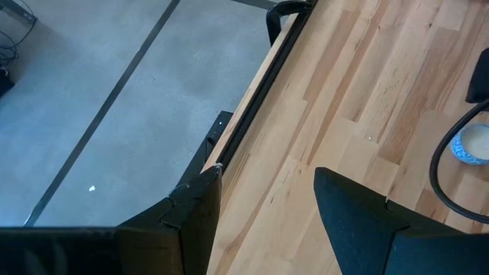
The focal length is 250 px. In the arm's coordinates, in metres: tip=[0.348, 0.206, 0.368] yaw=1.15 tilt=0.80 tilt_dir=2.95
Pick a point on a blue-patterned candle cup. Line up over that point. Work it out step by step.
Blue-patterned candle cup: at (469, 146)
Going straight down, the gripper lands at: (301, 232)
Error right in the picture: about 0.270 m
Error up in the picture: about 0.118 m
Picture right, in the arm's axes = (cos(yaw), sin(yaw)) = (cos(1.15), sin(1.15)) = (0.408, 0.913)
Picture up, in the arm's axes = (-sin(yaw), cos(yaw)) = (-0.913, 0.408)
Move = error right * picture right + error up * picture up = 0.270 * (0.408, 0.913) + 0.118 * (-0.913, 0.408) = (0.002, 0.295) m
Goal = tip + move = (0.348, 0.206) + (0.002, 0.295) = (0.350, 0.501) m
Length of the move = sqrt(0.002^2 + 0.295^2) = 0.295 m
Lined up before the move (within 0.02 m)? 0.295 >= 0.02, so no
